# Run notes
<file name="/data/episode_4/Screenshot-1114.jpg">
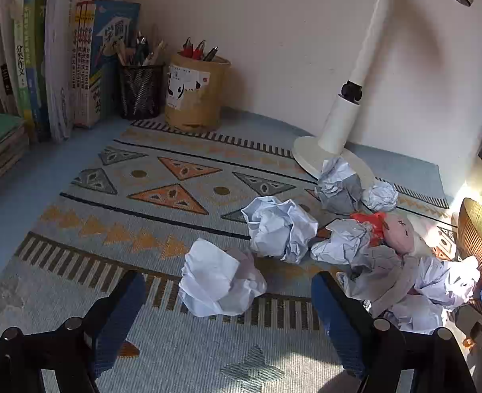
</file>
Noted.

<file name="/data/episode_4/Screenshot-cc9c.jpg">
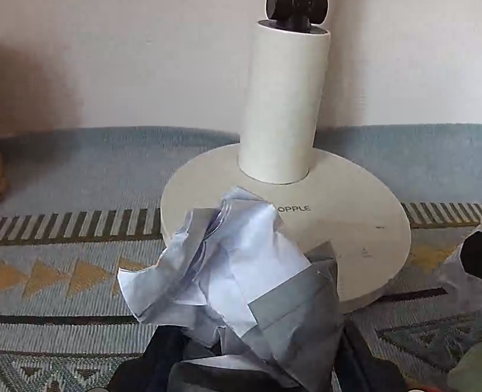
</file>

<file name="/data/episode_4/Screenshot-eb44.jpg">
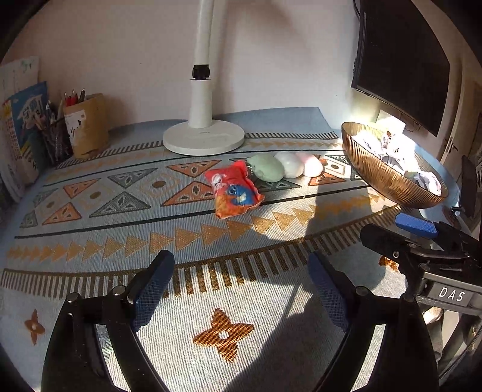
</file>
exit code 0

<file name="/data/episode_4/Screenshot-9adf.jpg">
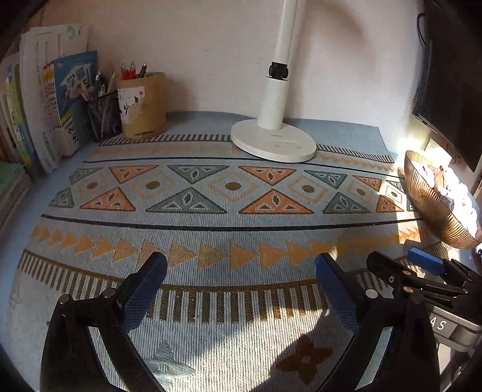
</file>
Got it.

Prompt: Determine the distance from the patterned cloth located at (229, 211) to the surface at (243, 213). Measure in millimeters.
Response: Roughly 15 millimetres in a straight line.

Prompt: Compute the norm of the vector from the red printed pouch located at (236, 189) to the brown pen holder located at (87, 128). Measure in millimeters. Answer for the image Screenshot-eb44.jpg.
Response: It comes to 309 millimetres.

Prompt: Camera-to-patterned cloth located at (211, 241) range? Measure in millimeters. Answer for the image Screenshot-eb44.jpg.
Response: I'd estimate 169 millimetres.

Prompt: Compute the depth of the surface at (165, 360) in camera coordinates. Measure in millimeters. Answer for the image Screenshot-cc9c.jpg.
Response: It's roughly 82 millimetres from the lens.

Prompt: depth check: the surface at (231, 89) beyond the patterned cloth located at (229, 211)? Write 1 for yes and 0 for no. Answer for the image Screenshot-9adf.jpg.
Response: 1

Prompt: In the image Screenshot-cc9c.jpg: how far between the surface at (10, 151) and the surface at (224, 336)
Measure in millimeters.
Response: Best guess: 270 millimetres.

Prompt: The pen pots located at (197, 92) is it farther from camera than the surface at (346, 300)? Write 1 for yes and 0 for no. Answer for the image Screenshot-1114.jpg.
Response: 1

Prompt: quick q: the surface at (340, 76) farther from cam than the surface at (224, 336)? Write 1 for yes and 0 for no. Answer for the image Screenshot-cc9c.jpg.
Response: 1

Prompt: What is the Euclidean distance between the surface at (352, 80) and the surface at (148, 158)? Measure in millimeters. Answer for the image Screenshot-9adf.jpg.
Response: Looks like 465 millimetres.

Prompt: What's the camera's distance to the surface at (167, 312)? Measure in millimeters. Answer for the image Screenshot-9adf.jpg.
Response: The surface at (167, 312) sits about 109 millimetres away.

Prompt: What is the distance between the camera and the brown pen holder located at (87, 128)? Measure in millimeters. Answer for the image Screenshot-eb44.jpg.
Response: It's 240 millimetres away.

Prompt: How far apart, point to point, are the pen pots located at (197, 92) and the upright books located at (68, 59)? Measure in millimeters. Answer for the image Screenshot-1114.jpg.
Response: Approximately 200 millimetres.

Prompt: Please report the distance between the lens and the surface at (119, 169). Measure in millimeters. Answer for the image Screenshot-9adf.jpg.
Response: It's 227 millimetres away.

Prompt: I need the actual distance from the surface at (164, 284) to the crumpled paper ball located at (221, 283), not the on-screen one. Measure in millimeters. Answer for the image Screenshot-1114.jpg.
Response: About 60 millimetres, straight-line.

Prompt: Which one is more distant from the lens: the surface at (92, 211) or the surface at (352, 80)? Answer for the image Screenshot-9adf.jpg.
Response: That would be the surface at (352, 80).

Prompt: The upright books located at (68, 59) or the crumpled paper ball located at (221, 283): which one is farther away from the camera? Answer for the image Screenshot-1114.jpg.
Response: The upright books are further away.

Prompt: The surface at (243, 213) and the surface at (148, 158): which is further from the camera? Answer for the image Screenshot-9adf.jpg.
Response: I'd go with the surface at (148, 158).

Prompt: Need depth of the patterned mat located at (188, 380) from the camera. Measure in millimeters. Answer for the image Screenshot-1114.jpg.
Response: Roughly 119 millimetres from the viewpoint.

